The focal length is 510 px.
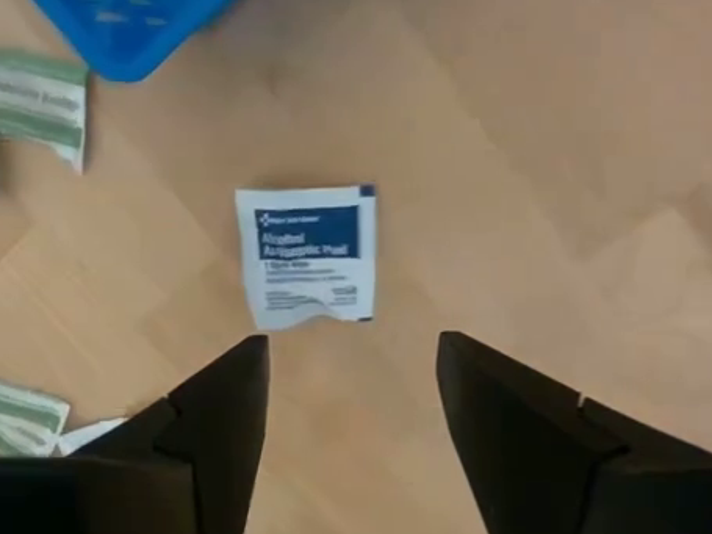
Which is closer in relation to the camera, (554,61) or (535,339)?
(554,61)

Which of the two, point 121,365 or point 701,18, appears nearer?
point 701,18

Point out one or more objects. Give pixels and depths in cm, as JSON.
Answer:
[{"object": "blue label", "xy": [304, 254], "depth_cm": 17.6}]

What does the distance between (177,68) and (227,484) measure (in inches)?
5.38

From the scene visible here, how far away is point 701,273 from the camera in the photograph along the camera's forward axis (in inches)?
7.16

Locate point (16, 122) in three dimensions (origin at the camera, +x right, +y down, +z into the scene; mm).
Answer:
(-115, -49, 161)

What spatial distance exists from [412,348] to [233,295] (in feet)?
0.22

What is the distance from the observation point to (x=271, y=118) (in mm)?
164

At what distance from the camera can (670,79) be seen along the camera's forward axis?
163 millimetres

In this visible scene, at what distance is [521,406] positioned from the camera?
75 millimetres

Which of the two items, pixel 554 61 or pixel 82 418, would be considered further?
pixel 82 418

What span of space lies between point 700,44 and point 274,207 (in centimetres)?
13.8

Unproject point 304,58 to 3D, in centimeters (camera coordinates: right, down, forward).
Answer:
(-1.7, -6.6, 15.9)

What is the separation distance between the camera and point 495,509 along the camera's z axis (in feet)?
0.28

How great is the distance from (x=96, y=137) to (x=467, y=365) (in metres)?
0.14

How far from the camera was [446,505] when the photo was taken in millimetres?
210

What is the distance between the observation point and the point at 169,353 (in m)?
0.19

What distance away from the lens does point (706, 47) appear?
16.1 centimetres
